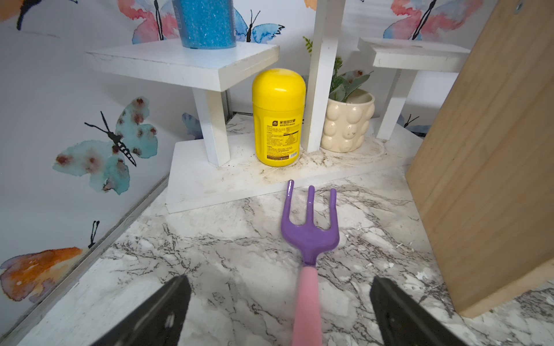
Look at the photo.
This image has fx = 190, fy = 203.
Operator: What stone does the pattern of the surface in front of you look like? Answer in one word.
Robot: Marble
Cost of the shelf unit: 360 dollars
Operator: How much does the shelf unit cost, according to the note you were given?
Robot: The shelf unit costs 360 dollars.
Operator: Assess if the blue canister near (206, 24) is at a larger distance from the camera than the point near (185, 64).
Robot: yep
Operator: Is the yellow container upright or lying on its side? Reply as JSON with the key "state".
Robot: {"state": "upright"}
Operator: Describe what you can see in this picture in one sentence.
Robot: A purple fork-shaped tool with a pink handle lies on a marble-patterned surface in front of a white shelf holding a yellow container, a plant in a cream pot and a glittery blue container, with butterfly-patterned walls behind and a wooden panel on the right.
